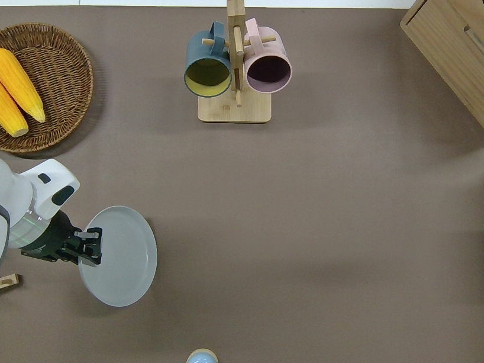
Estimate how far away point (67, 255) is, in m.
0.688
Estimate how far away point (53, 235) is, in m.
0.582
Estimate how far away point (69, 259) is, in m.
0.696
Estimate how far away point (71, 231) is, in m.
0.619
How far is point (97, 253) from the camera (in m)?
0.676
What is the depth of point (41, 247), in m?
0.578
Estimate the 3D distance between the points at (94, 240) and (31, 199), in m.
0.135
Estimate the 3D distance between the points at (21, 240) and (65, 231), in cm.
7.3
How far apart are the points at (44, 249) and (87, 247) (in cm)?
10.4
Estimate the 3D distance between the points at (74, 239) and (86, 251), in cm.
5.7
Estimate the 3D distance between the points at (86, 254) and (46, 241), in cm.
10.8
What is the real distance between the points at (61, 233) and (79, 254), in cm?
7.5
